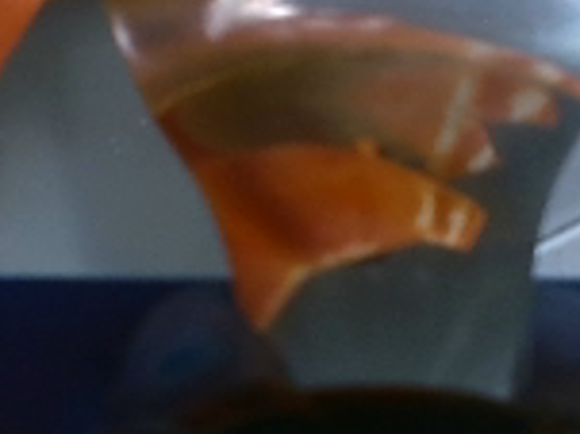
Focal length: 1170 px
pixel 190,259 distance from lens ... 0.131m
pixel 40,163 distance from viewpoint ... 0.134m
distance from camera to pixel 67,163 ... 0.134m
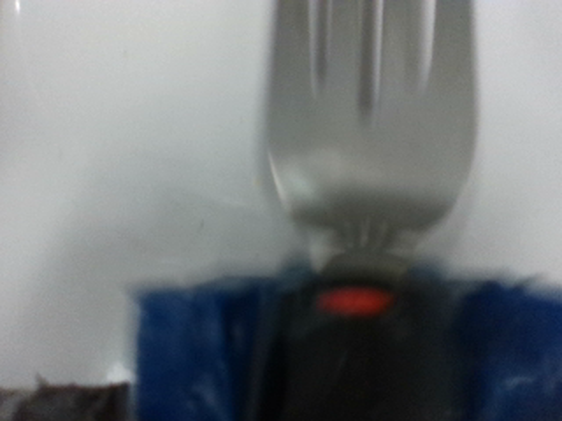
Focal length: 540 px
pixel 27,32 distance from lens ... 0.136m
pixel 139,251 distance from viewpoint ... 0.117m
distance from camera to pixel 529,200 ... 0.118m
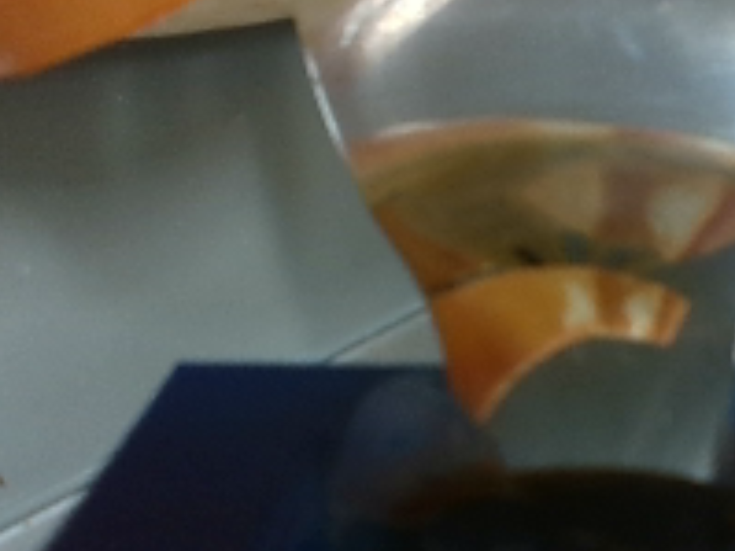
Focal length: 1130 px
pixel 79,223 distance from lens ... 0.138m
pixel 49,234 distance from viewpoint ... 0.138m
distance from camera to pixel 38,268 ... 0.137m
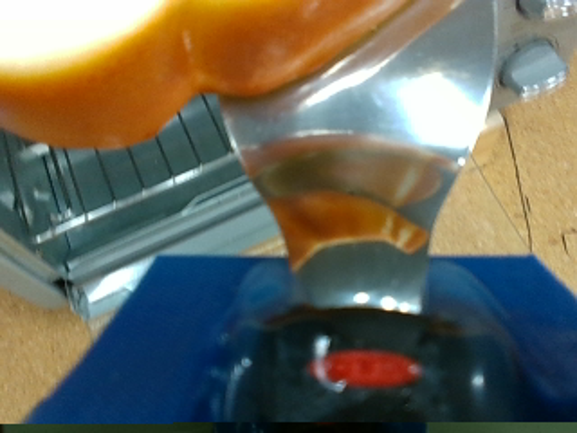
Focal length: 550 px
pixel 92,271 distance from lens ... 0.360m
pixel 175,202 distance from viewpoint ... 0.363m
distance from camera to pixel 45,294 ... 0.348m
